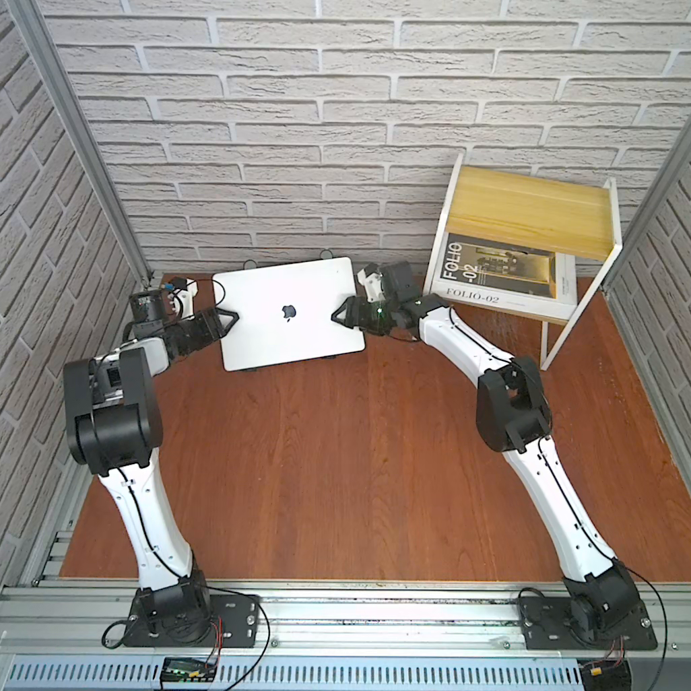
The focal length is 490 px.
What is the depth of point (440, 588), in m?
0.806
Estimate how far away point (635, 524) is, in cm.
85.9
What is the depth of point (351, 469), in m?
0.915
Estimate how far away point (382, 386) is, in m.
1.029
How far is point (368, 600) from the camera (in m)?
0.787
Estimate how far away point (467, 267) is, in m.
0.971
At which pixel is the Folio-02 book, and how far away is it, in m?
(471, 270), 0.966 m
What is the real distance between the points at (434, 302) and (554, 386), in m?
0.370
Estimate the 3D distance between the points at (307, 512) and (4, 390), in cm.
53.1
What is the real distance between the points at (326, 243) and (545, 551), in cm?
79.3
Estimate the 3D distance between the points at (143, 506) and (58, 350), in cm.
45.8
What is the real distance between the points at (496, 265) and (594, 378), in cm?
33.5
